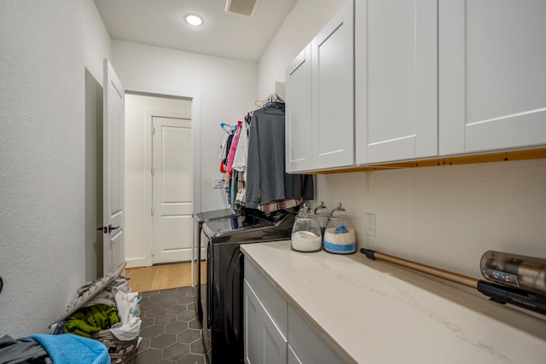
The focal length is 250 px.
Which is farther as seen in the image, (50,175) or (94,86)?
(94,86)

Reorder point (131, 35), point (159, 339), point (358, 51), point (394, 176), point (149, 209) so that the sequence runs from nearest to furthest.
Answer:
1. point (358, 51)
2. point (394, 176)
3. point (159, 339)
4. point (131, 35)
5. point (149, 209)

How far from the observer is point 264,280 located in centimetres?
115

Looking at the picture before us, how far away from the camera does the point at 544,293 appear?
0.59 metres

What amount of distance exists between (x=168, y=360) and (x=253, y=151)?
1.58 m

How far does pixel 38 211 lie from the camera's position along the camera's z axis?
1.16 m

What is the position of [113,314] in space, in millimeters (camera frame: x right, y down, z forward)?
(-917, 767, 1428)

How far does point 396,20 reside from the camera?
0.80 m

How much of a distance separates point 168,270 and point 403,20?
373 centimetres

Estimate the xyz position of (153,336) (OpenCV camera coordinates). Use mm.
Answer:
(-970, 1250, 2006)

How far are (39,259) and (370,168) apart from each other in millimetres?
1616

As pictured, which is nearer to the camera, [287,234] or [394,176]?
[394,176]

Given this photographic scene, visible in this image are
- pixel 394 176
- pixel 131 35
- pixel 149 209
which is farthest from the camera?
pixel 149 209

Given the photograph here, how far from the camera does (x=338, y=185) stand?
155 centimetres

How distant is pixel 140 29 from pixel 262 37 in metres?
1.18

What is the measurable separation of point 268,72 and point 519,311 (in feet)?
8.64

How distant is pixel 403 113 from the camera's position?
774 millimetres

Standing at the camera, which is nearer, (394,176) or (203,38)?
(394,176)

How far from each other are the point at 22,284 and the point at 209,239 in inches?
33.3

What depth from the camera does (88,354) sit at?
0.97m

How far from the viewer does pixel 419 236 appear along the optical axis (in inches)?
39.8

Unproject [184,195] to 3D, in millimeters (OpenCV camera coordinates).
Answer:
(-1350, 209, 3789)

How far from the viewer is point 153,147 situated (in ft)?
12.0
